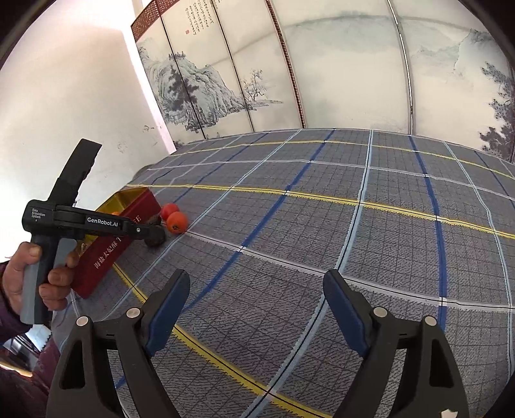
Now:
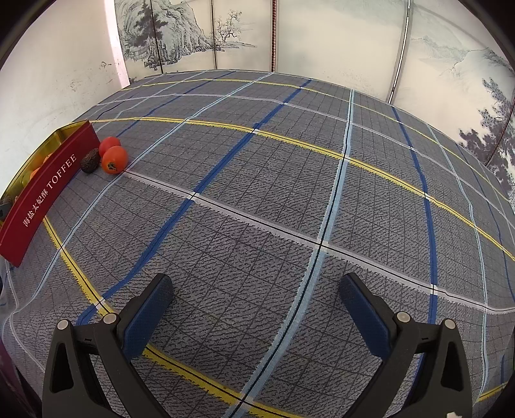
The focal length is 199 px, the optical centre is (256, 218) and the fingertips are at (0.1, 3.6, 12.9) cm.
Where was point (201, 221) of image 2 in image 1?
[247, 265]
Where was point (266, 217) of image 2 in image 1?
[295, 260]
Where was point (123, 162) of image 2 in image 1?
[184, 224]
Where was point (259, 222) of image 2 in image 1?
[289, 264]
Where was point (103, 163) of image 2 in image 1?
[167, 225]
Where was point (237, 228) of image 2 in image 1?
[273, 268]
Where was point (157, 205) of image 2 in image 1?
[214, 256]
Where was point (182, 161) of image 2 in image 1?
[231, 223]
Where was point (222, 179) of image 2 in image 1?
[263, 235]
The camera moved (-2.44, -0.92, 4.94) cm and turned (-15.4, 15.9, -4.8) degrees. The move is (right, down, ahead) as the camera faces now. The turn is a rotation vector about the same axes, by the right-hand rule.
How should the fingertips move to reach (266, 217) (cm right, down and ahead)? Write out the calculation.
Same point in image 1: (295, 260)
Lens distortion: small
Without the rotation = (295, 260) rotated by (15.4, -15.9, 4.8) degrees = (237, 206)
Parallax in x = 237 − 266 = -29 px
Pixels from centre = 237 − 256 = -19 px
Depth = (focal length × move right − pixels from centre × move ahead) ÷ parallax = (199 × (-2.44) − (-19) × 4.94) ÷ (-29) = (-485.56 − (-93.86)) ÷ (-29) = -391.7 ÷ (-29) = 13.5 cm
Right of the camera = (x − centre x) × depth ÷ focal length = (266 − 256) × 13.5 ÷ 199 = 0.7 cm
Down from the camera = (y − centre y) × depth ÷ focal length = (217 − 218) × 13.5 ÷ 199 = -0.1 cm
Offset = (right, down, depth) − fingertips = (0.7, -0.1, 13.5) − (0.1, 3.6, 12.9) = (0.6, -3.7, 0.6) cm
Is that point where the fingertips would close? no
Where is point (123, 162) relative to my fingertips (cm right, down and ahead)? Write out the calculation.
Same point in image 1: (184, 224)
Lens distortion: too large to triangulate
Estimated depth ≈ 16.9 cm
Right of the camera ≈ -14.1 cm
Down from the camera ≈ -5.9 cm
Offset = (right, down, depth) − fingertips = (-14.1, -5.9, 16.9) − (0.1, 3.6, 12.9) = (-14.2, -9.5, 4.0) cm
Is that point where the fingertips would close? no
